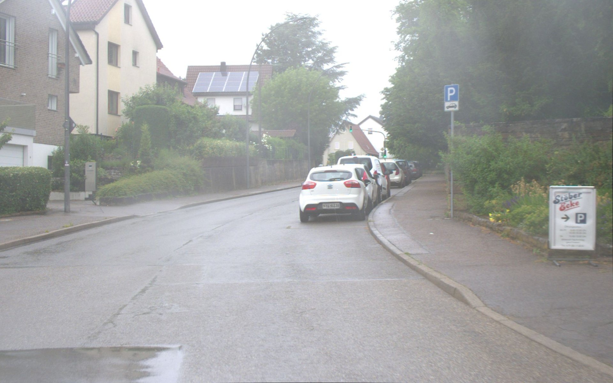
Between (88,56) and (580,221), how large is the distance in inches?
1598

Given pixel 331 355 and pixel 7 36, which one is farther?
pixel 7 36

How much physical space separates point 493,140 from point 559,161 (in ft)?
4.80

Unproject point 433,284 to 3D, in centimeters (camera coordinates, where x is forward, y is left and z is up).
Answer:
(1386, -163, -122)

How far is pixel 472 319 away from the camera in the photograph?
10.9 meters

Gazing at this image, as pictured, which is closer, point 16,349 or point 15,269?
point 16,349

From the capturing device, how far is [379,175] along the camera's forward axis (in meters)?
33.7

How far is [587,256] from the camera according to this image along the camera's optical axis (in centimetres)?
1579

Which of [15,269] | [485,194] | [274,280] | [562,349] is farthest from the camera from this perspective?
[485,194]

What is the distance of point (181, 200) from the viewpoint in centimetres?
4199

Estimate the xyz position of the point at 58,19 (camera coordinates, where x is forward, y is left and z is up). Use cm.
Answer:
(5005, 1123, 762)

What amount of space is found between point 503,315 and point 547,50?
18.0 metres

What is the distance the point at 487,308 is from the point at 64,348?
438 centimetres

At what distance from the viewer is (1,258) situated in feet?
61.3

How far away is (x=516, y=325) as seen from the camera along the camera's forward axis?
1029cm

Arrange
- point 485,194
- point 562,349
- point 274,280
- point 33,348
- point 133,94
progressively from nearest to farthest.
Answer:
point 562,349
point 33,348
point 274,280
point 485,194
point 133,94

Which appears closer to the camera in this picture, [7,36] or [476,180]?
[476,180]

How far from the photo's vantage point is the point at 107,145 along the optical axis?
50.0m

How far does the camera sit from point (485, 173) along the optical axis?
2377cm

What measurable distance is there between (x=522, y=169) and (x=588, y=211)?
796 cm

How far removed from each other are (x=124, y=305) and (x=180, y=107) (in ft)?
161

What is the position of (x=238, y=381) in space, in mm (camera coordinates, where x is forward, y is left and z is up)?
(7938, 480, -1396)

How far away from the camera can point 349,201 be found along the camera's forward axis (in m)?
28.5
